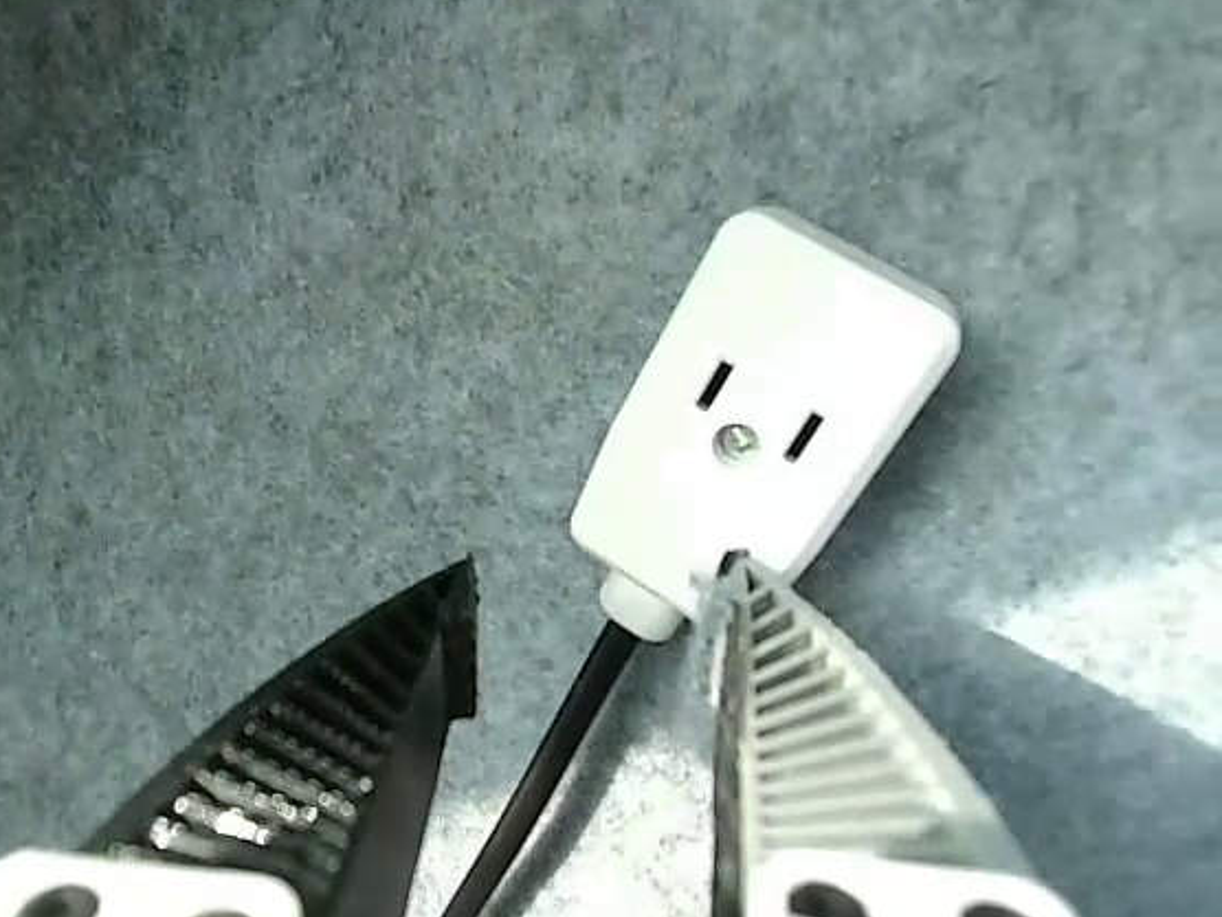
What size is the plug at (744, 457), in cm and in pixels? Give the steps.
Physical size ≈ 5.0 cm
Endpoints: (644, 638), (861, 250)
Apparent size = √((861 − 644)² + (638 − 250)²) = 445 px
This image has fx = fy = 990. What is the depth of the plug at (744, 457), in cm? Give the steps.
Depth = focal length × physical size ÷ apparent size = 990 × 5.0 ÷ 445 = 11.1 cm
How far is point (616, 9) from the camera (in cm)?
11.8
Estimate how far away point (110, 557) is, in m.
0.161
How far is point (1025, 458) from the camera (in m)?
0.110
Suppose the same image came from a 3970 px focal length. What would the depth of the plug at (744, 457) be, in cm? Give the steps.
Depth = focal length × physical size ÷ apparent size = 3970 × 5.0 ÷ 445 = 44.6 cm
